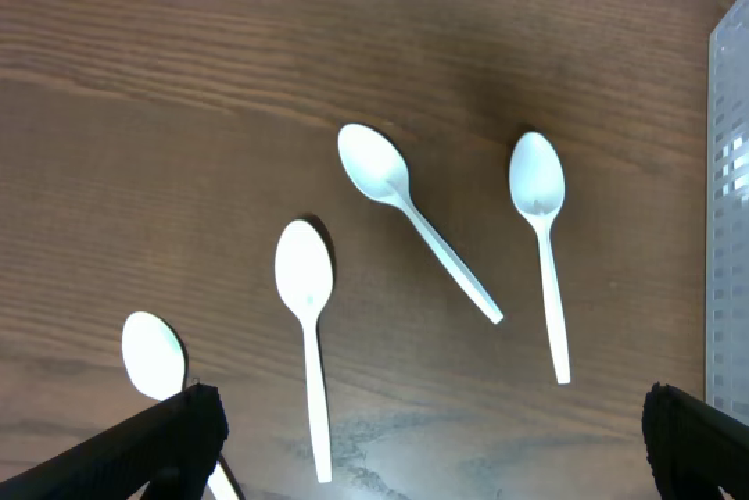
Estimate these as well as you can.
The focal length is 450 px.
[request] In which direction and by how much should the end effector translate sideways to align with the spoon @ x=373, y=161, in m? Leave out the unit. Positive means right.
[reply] -0.037
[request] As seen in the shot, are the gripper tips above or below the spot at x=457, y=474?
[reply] above
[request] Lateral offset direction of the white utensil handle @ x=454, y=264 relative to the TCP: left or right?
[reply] right
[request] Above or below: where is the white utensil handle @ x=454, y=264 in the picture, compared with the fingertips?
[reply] above
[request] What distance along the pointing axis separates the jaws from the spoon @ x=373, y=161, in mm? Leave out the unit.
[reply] 237
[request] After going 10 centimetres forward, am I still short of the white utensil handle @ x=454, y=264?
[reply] yes
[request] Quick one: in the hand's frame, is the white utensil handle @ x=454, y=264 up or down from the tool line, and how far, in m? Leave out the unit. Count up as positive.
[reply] -0.071
